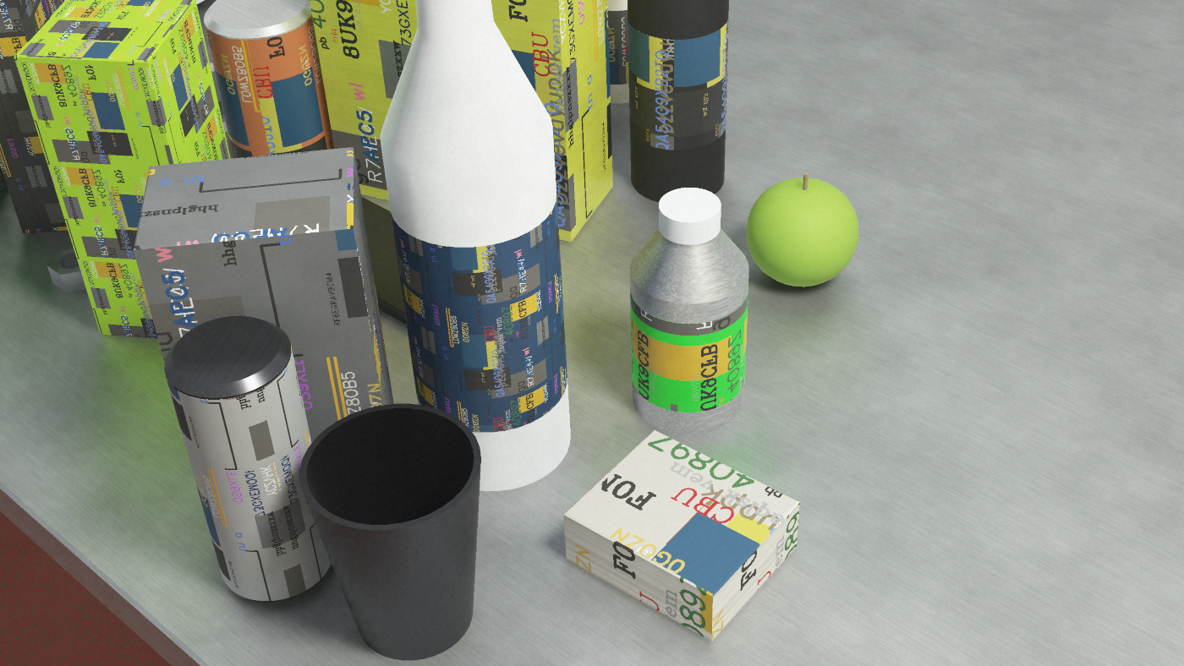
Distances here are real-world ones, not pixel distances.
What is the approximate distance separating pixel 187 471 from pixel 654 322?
25.1 cm

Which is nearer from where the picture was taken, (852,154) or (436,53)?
(436,53)

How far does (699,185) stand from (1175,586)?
381mm

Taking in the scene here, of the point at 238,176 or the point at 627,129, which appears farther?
the point at 627,129

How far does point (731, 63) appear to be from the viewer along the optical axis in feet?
3.522

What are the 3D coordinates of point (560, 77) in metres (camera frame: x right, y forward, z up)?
(-0.018, 0.837, 0.144)

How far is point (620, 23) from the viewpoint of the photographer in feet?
3.269

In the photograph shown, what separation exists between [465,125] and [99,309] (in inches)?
12.68

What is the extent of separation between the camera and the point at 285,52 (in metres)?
0.889

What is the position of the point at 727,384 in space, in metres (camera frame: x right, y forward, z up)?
(0.069, 0.760, -0.026)

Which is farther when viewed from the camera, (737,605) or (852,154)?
(852,154)

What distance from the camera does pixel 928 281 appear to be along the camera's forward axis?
867 millimetres

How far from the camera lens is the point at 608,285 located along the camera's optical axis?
34.40 inches

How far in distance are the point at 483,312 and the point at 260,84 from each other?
303 mm

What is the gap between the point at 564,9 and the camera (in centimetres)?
81.7

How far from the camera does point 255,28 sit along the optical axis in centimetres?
87.8

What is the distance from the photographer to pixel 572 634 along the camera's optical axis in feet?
2.207

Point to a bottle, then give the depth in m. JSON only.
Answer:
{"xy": [688, 318], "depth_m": 0.724}
